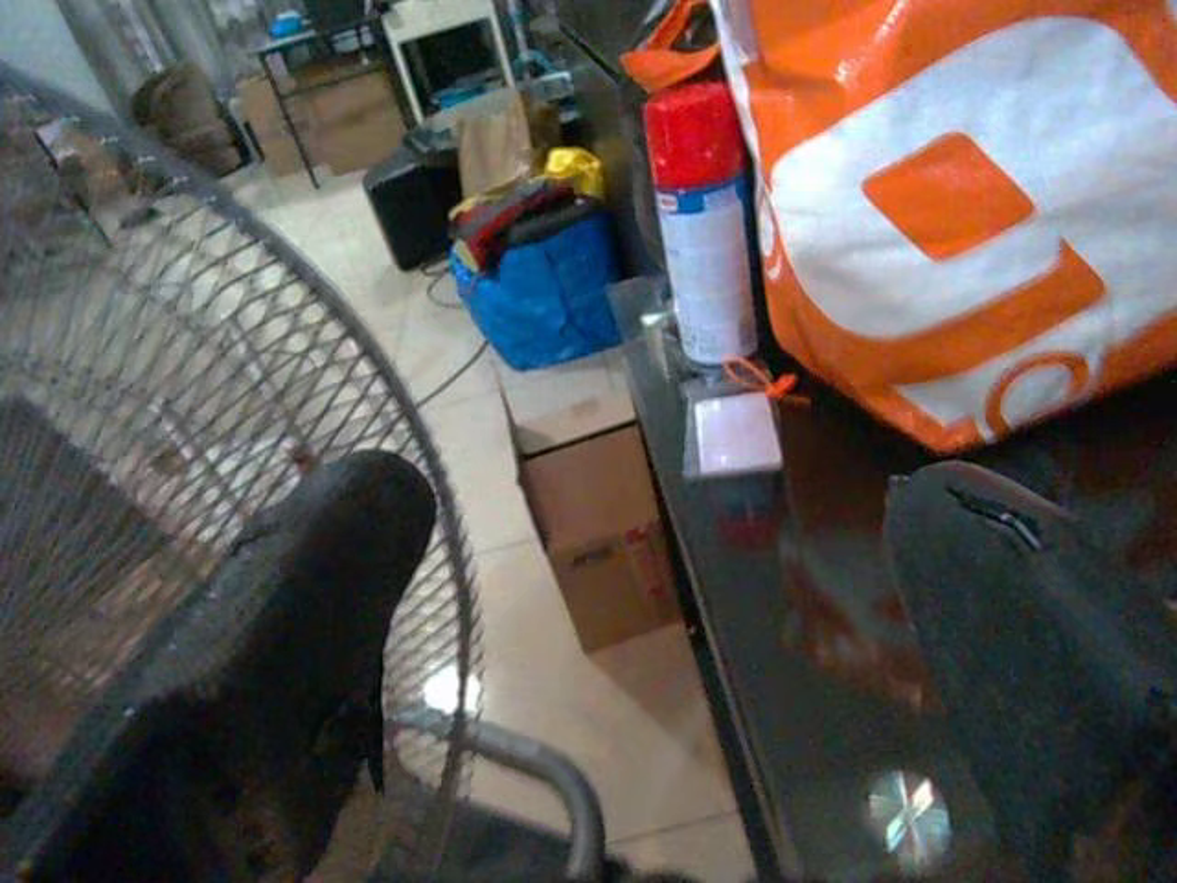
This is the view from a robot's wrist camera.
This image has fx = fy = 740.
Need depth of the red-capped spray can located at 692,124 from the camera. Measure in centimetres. 41.2 cm
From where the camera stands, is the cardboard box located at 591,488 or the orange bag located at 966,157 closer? The orange bag
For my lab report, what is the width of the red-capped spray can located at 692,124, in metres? 0.056 m
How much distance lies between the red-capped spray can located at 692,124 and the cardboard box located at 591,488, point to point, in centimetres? 54.6 cm
